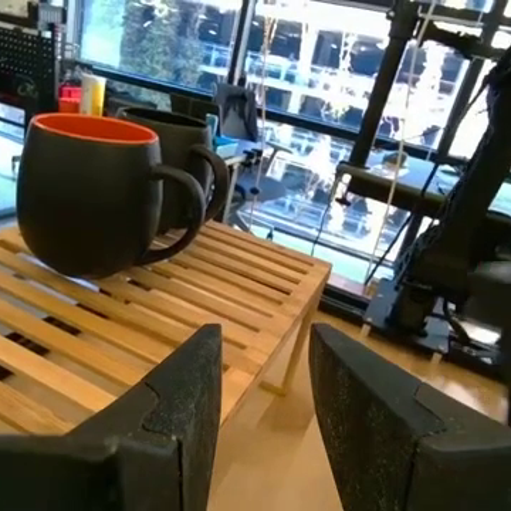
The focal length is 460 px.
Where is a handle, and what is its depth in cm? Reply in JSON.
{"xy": [165, 172], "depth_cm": 31.8}
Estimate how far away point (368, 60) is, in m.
3.110
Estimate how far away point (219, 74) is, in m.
3.428
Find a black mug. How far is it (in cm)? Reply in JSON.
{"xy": [92, 172], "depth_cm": 29.6}
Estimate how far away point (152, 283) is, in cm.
36.5
